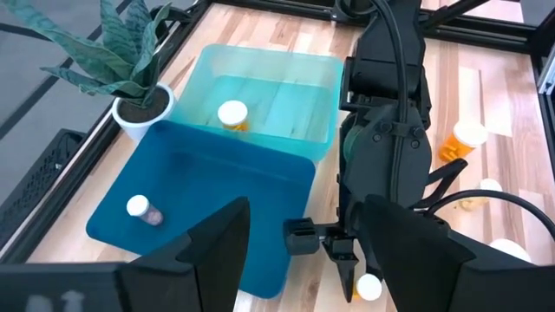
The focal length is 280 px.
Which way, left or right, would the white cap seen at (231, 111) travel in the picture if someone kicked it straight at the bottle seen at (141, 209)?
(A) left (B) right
(A)
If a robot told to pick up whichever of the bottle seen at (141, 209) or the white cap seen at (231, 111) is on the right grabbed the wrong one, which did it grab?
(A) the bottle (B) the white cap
(A)
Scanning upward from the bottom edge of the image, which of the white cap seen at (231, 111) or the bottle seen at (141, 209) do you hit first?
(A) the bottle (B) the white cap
(A)
